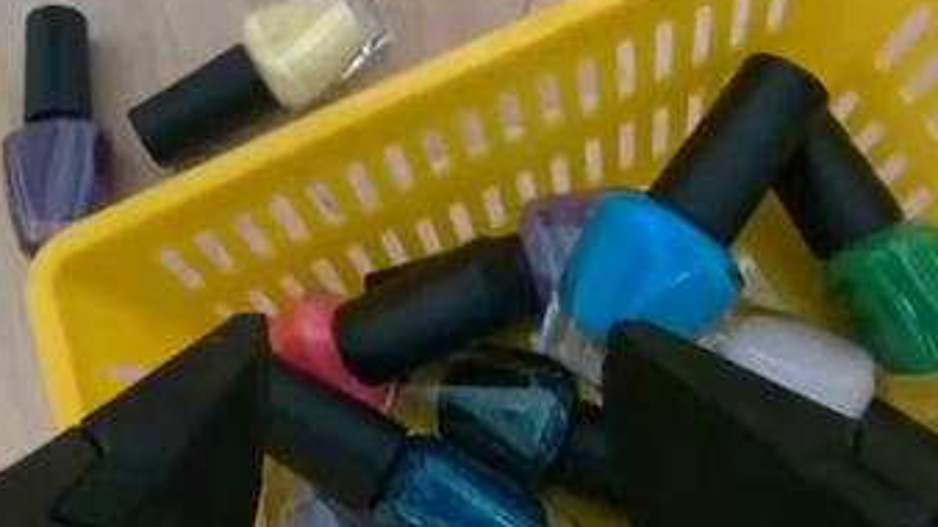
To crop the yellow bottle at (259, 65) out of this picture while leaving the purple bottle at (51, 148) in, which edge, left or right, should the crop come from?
right

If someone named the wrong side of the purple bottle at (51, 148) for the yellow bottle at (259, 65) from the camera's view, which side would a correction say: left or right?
right

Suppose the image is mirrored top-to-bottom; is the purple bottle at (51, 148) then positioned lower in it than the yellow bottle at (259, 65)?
no

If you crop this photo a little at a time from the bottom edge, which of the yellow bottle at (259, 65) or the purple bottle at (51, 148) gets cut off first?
the purple bottle

